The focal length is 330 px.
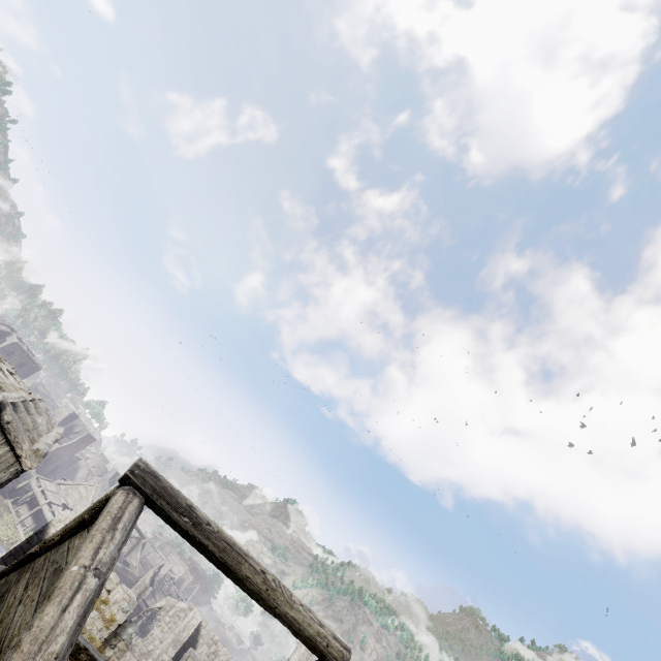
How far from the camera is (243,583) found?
5.36 meters

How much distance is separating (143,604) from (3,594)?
5654cm

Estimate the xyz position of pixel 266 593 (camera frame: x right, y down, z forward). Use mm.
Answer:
(-1048, 4337, 5453)

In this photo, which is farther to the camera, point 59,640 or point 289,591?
point 289,591

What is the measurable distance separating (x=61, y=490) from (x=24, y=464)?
126ft

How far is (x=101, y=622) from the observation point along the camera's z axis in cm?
1523

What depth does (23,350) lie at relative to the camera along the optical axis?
152 ft

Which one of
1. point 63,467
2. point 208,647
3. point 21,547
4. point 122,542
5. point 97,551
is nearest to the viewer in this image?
point 97,551

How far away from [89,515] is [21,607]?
4.10 feet

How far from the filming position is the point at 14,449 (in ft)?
34.7

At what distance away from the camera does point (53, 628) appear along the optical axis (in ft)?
9.57

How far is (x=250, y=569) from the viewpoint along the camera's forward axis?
5.45m

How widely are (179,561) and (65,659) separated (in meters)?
82.8

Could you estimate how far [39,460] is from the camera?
36.1ft

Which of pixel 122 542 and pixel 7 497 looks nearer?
pixel 122 542

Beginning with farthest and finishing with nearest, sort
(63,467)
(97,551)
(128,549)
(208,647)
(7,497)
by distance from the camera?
(63,467) > (128,549) > (7,497) > (208,647) > (97,551)

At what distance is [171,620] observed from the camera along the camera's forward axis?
30078 millimetres

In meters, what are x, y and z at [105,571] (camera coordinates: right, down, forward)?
(-2.52, 2.70, 3.71)

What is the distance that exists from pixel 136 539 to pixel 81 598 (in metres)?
57.3

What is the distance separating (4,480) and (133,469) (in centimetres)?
929

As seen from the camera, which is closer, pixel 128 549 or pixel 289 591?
pixel 289 591

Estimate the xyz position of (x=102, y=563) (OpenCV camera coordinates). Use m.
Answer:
(-2.56, 2.62, 3.71)

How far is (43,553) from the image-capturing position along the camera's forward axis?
568 cm
